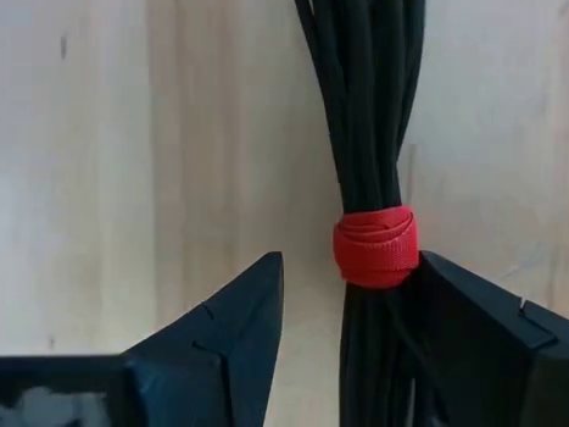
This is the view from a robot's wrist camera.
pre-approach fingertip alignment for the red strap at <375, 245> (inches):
0.1 right, then 0.4 up
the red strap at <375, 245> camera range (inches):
4.0
